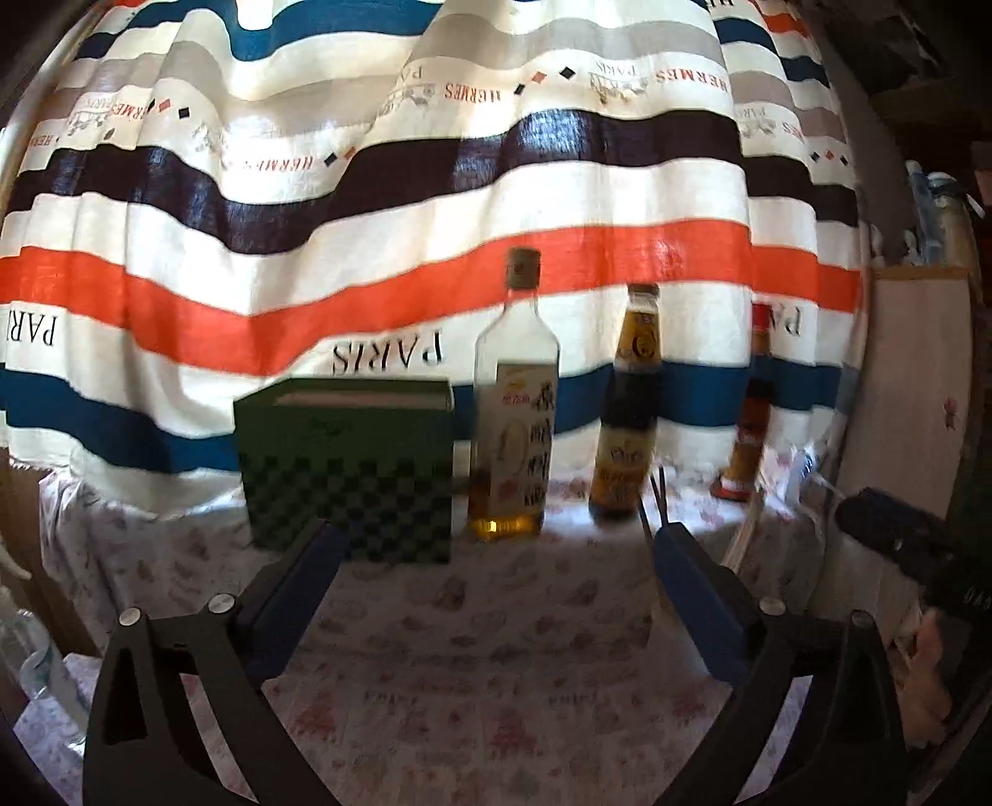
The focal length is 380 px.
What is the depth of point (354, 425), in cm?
25.5
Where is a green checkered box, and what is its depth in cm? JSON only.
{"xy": [351, 465], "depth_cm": 26.1}
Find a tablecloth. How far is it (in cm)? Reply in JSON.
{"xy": [484, 651], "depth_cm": 34.1}
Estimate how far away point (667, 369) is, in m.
0.354
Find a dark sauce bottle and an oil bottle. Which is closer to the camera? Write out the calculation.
Dark sauce bottle: at (630, 410), depth: about 35.5 cm
Oil bottle: at (515, 410), depth: about 30.8 cm
Depths: 30.8 < 35.5
Closer to the camera: oil bottle
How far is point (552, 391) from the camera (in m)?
0.320
